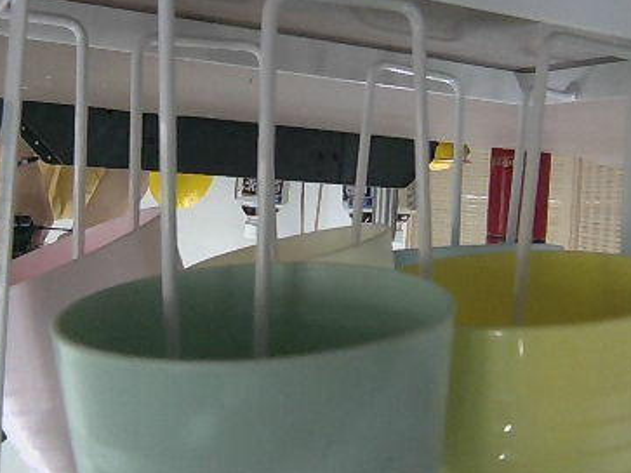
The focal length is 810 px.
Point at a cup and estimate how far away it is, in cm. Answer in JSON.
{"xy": [239, 472], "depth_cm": 12.3}
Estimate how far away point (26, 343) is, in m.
0.214
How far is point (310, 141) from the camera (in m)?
0.709
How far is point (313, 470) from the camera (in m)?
0.124
